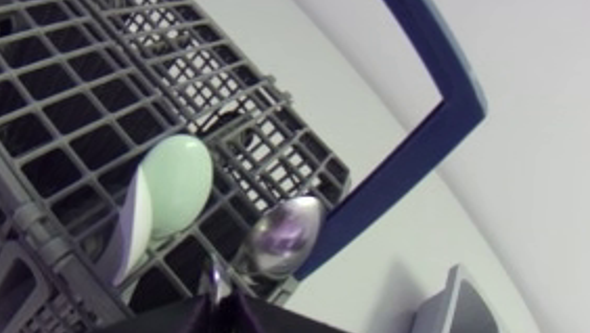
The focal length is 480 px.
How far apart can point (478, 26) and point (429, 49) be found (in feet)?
1.873

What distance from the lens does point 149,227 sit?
11.3cm

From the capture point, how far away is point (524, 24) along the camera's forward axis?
0.589 meters

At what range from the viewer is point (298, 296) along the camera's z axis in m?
0.343

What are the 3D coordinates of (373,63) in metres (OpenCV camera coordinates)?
(0.121, -0.154, 0.704)

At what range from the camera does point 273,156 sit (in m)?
0.197

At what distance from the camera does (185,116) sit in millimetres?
173

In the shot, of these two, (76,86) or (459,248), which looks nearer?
(76,86)

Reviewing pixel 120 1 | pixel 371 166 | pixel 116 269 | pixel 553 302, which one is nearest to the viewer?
pixel 116 269

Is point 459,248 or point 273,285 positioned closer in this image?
point 273,285

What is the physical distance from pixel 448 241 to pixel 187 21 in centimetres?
48.8

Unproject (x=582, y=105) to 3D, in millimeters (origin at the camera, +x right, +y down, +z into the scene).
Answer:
(416, -88, 590)

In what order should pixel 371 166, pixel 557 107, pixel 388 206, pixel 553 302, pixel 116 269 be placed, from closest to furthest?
pixel 116 269 < pixel 388 206 < pixel 371 166 < pixel 557 107 < pixel 553 302

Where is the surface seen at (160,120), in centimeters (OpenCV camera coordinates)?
(-4.8, -1.7, 16.4)

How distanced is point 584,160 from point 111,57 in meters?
0.674

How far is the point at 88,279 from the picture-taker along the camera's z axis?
0.362 feet

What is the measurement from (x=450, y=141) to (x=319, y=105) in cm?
42.2

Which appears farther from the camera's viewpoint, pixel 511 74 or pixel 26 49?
pixel 511 74

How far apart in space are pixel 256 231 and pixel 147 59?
0.279 ft

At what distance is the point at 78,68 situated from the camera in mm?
154

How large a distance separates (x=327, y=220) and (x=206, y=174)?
0.143 feet

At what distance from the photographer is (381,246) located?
471 millimetres

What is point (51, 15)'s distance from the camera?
16.0 centimetres
